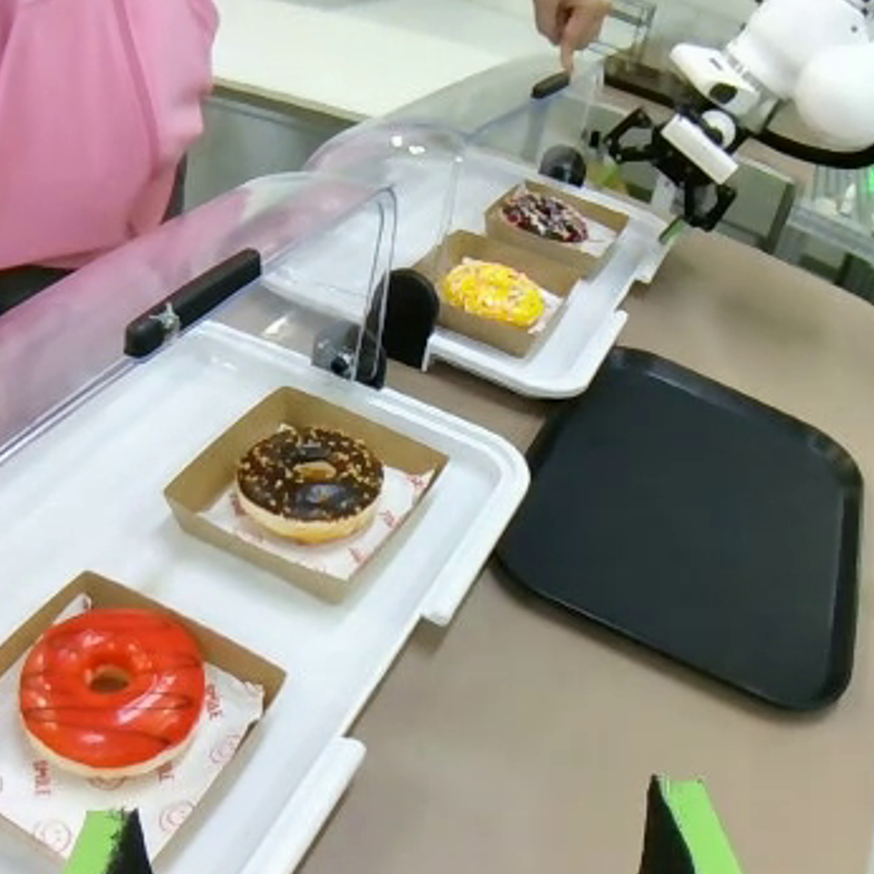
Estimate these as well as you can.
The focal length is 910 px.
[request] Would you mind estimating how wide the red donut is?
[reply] about 3.5 in
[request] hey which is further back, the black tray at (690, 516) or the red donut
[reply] the black tray
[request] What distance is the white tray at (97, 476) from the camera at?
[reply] about 22.7 in
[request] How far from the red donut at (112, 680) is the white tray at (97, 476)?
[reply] about 7.6 in
